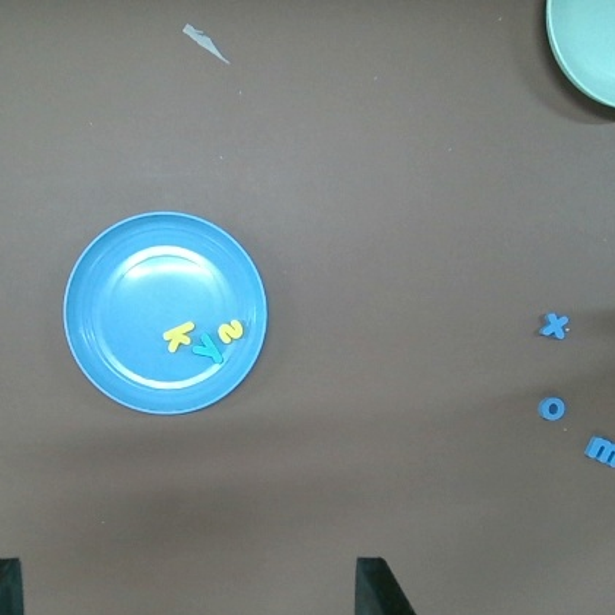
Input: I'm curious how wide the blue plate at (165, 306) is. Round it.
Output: Around 20 cm.
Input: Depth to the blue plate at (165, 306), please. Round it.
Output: Around 57 cm.
